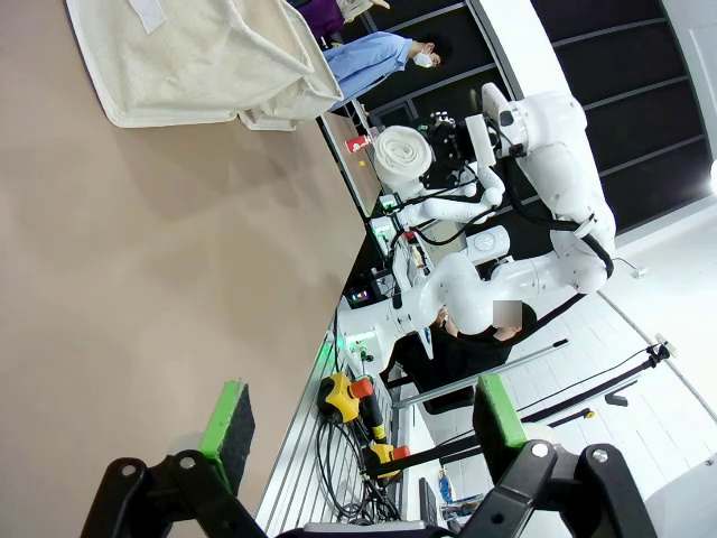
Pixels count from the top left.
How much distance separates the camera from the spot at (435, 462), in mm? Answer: 1343 mm, roughly.
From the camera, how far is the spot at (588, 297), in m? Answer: I'd estimate 3.565 m.
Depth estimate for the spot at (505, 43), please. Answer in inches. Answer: I'd estimate 135.8 in.
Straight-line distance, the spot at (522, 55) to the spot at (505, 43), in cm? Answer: Somewhere around 21.1 cm.
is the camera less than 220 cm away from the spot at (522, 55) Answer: Nope.
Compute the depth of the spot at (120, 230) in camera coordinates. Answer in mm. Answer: I'd estimate 259 mm.
